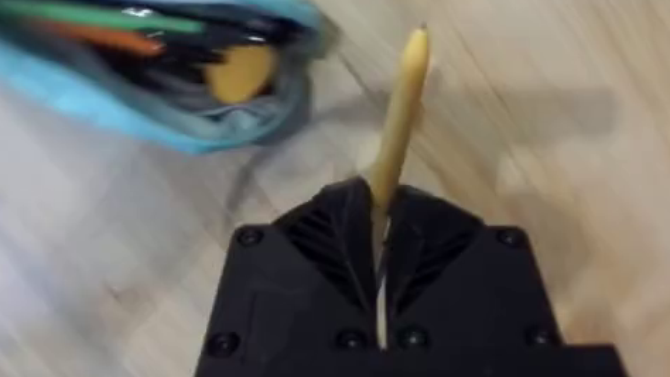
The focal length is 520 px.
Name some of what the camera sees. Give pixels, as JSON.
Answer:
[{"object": "yellow-tan pen", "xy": [399, 112]}]

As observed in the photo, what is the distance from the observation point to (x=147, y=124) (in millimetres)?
249

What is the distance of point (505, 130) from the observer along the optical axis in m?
0.32

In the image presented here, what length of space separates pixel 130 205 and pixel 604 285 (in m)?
0.31

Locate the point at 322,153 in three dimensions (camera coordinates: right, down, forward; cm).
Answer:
(-0.7, -2.2, 32.6)

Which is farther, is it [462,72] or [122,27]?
[462,72]

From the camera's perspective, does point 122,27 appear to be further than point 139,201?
No

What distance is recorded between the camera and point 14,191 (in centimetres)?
34.5

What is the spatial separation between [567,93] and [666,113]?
0.06 metres

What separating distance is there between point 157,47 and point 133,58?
0.02 metres

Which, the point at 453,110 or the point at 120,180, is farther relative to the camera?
the point at 120,180

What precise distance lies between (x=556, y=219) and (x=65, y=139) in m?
0.31

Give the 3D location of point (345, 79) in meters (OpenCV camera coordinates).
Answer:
(0.007, -0.068, 0.317)

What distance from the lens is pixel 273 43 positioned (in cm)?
28.6

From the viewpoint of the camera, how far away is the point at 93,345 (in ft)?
1.18

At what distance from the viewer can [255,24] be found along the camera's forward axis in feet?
0.93

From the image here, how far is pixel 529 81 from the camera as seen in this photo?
0.31 metres

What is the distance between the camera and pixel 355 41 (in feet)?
1.02
